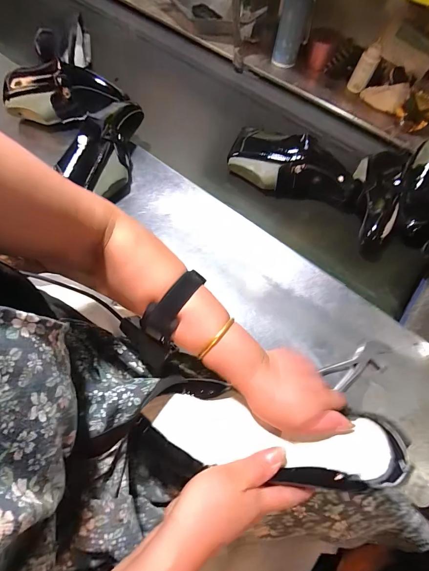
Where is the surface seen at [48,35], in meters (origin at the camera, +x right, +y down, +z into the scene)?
(-0.436, -0.657, 0.785)

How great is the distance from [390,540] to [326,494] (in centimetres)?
19.7

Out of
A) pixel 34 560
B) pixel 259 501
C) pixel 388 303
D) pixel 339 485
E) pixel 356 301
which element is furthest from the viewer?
pixel 388 303

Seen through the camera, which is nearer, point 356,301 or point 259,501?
point 259,501

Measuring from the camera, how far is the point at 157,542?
24.0cm

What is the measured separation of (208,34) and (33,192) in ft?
3.25

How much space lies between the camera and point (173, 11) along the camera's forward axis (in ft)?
3.33

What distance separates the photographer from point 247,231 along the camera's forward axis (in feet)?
1.87

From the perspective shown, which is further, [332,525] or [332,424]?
[332,525]

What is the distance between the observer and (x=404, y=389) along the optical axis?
462 mm

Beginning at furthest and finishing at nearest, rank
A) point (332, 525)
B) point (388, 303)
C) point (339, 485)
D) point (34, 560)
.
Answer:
point (388, 303)
point (332, 525)
point (339, 485)
point (34, 560)

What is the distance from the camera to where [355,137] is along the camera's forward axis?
2.727 feet

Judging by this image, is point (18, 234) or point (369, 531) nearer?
point (18, 234)

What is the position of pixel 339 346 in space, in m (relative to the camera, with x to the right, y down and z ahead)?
(0.206, 0.101, 0.492)

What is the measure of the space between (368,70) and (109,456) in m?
1.06

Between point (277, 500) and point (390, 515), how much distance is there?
0.21 metres

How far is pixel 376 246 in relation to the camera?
62.9 cm

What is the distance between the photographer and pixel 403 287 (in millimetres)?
589

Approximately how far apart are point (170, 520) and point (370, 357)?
0.37 metres

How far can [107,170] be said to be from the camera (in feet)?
1.88

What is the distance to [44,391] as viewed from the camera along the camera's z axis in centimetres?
20.3

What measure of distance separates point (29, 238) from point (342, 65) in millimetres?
1005

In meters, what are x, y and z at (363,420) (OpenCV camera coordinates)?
(0.156, 0.142, 0.314)
